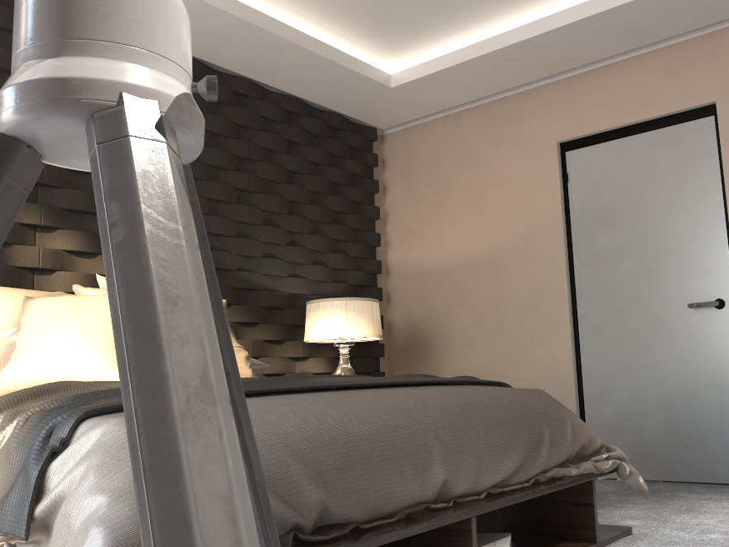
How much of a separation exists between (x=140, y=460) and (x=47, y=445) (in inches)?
56.7

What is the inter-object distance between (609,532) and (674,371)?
5.34 feet

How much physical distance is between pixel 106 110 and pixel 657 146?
4.30 metres

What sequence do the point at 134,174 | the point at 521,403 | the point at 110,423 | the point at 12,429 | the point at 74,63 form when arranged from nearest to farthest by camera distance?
the point at 134,174 → the point at 74,63 → the point at 110,423 → the point at 12,429 → the point at 521,403

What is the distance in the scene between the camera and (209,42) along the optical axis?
4.11 m

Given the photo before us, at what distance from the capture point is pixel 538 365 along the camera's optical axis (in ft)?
14.9

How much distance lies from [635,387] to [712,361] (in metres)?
0.48

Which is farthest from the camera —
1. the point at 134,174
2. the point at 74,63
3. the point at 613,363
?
the point at 613,363

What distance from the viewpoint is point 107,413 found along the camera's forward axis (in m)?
1.66

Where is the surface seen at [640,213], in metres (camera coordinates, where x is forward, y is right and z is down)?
(4.22, 1.64, -0.35)

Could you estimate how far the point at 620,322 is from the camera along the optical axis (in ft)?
13.9

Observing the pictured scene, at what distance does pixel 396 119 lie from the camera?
5.31 metres

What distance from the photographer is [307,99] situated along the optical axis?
194 inches

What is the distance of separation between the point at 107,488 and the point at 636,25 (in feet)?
12.0

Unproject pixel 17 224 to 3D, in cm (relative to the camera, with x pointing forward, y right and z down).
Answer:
(347, -155, -22)

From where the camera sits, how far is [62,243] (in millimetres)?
3607

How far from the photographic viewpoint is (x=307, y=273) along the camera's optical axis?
4.78 meters

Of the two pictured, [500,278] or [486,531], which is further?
[500,278]

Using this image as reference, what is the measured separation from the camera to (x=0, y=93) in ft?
1.23

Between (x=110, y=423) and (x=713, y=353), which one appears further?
(x=713, y=353)

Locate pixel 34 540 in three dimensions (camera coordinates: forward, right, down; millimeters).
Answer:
(1589, -675, 549)

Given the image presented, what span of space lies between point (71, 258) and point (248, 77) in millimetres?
1613

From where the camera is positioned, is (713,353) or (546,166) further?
(546,166)
